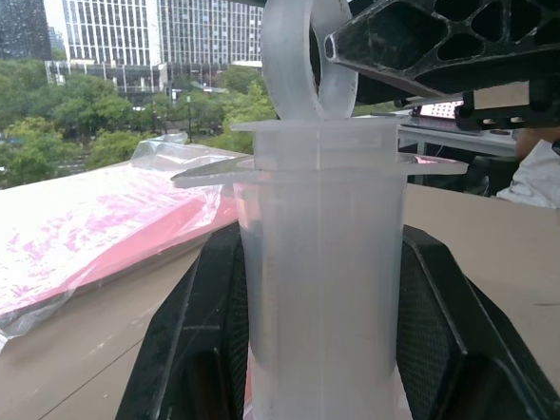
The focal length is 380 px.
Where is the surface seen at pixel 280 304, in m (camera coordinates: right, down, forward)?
(0.000, 0.020, 0.080)

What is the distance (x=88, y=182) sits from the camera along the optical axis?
47.1 cm

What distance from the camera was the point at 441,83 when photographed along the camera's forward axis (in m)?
0.08

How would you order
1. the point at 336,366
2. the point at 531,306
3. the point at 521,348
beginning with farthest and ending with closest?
1. the point at 531,306
2. the point at 336,366
3. the point at 521,348

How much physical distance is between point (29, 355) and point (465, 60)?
0.29 m

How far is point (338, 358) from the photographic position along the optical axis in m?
0.08

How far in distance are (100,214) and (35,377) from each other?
19.3 centimetres

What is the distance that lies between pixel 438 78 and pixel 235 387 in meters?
0.07

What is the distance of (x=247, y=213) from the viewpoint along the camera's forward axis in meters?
0.08

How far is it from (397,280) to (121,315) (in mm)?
264

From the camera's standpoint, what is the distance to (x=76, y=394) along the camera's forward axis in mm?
221

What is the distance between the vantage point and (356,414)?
0.274 ft

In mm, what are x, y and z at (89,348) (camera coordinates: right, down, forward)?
(-130, 95, 256)

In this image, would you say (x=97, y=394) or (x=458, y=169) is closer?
(x=458, y=169)

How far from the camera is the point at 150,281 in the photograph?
33.2cm

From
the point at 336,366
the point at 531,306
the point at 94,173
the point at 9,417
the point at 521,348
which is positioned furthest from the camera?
the point at 94,173

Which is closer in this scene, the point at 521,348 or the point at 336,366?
the point at 521,348

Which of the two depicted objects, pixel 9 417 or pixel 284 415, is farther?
pixel 9 417

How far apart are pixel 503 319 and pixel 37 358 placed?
280mm

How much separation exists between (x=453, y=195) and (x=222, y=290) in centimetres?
63.0

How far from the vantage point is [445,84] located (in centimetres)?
8.1

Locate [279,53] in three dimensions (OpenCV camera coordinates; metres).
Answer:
(0.000, -0.030, 0.074)

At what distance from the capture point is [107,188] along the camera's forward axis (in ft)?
1.51
